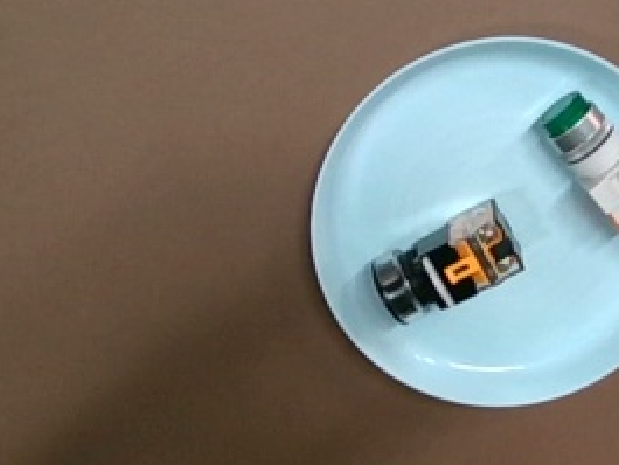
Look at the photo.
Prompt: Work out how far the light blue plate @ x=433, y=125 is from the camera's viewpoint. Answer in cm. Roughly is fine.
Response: 42

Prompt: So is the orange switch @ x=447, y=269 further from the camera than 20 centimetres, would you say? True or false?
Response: True.

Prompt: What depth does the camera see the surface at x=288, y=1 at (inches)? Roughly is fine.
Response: 16

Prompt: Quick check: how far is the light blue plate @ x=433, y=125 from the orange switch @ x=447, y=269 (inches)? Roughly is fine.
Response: 3

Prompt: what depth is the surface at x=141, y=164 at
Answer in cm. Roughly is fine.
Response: 44

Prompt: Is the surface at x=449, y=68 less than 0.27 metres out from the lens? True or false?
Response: False.

